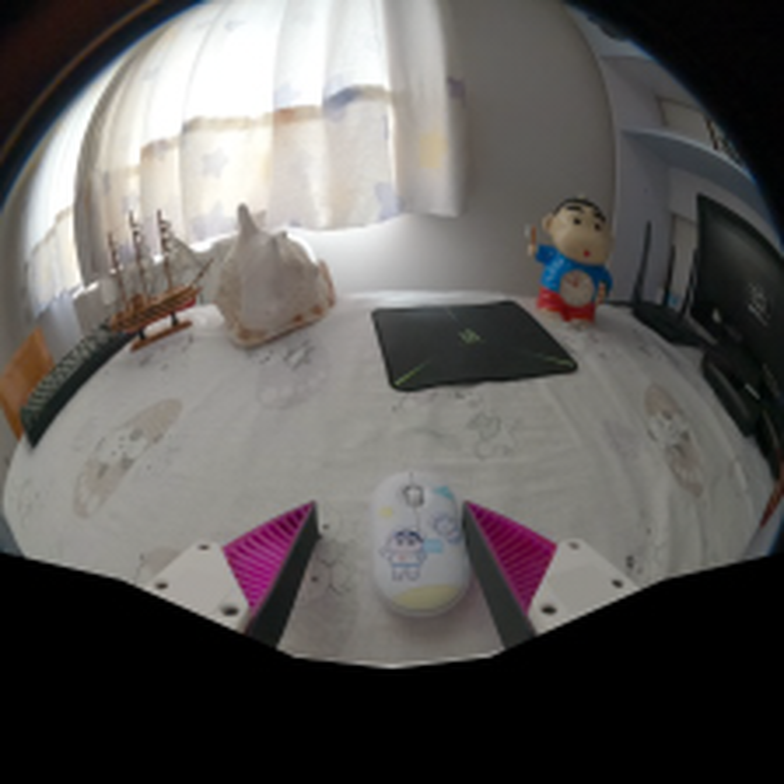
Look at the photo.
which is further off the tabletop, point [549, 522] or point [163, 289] point [163, 289]
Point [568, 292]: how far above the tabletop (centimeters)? 5.4cm
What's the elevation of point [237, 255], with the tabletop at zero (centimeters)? 11.6cm
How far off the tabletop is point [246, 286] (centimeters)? 7.8cm
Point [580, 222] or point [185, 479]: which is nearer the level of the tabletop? point [185, 479]
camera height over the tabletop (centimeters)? 19.6cm
